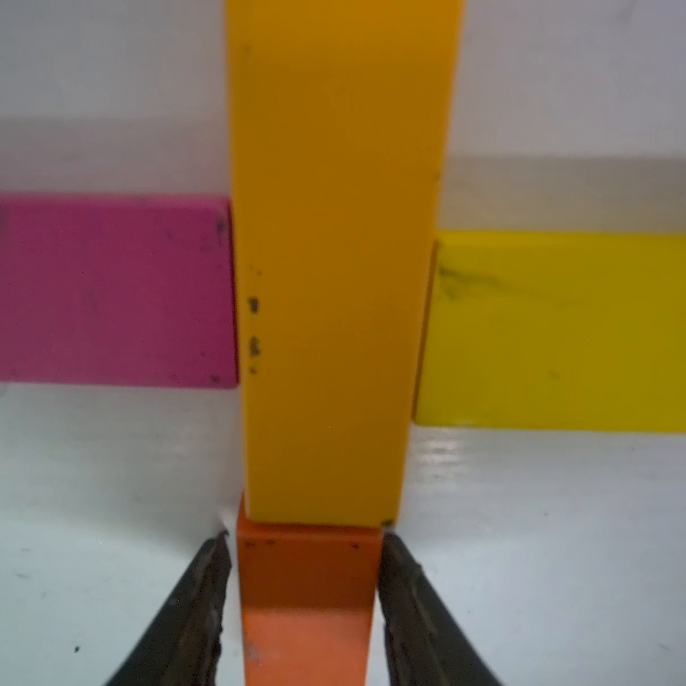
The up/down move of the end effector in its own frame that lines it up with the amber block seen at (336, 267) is 0.071 m up.
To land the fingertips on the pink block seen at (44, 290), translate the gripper 0.040 m left, 0.067 m up and 0.006 m back.
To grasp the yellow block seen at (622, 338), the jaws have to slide right.
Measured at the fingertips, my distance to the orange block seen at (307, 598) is 0.016 m.
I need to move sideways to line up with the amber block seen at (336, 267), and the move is 0.005 m right.
